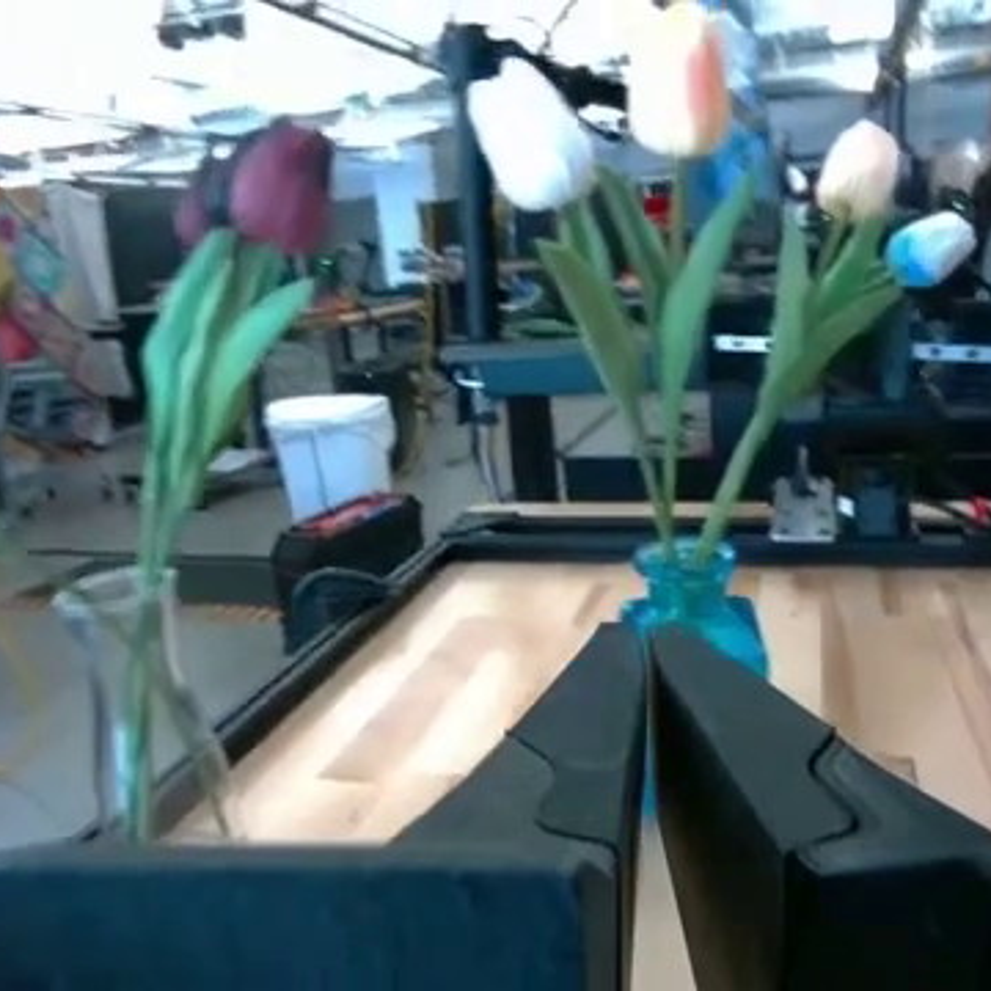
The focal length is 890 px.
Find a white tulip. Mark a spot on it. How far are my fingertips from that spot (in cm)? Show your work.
Where the fingertips would meet: pixel (646, 659), depth ~ 11.0 cm
White tulip: pixel (535, 139), depth ~ 27.8 cm
Forward = object depth - fingertip depth = 27.8 - 11.0 = 16.8 cm
Right of the fingertips ~ -1.9 cm
Down from the fingertips ~ -13.3 cm
Distance = sqrt(forward**2 + right**2 + down**2) = sqrt(16.8**2 + (-1.9)**2 + (-13.3)**2) = 21.5 cm
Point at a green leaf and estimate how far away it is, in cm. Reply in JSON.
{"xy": [640, 235], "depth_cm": 32.0}
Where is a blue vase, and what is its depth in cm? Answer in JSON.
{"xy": [686, 601], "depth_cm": 38.5}
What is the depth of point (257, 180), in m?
0.303
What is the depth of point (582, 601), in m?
0.683
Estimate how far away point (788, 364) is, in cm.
41.7
